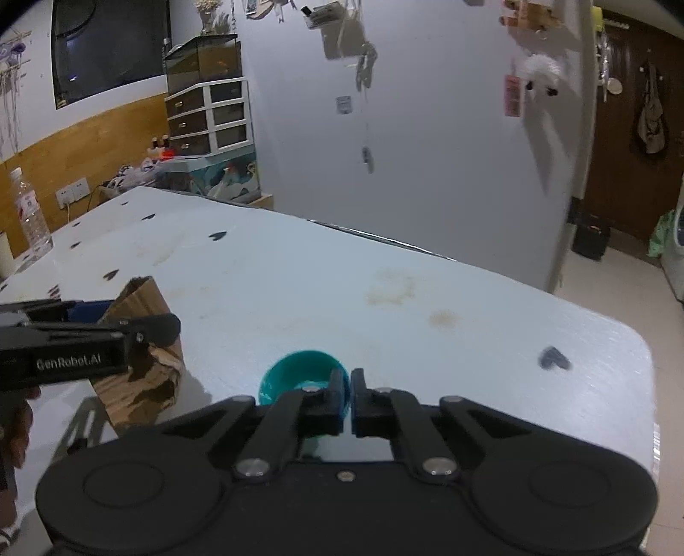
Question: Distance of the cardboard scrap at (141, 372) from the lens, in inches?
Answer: Approximately 6.5 in.

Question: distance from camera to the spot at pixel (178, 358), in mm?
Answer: Maybe 188 mm.

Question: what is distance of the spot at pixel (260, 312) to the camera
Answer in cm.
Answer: Around 27.5 cm.

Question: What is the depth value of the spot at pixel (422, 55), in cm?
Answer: Maybe 62.3 cm.

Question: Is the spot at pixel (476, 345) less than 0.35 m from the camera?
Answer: yes

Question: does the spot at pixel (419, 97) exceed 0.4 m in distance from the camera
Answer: yes

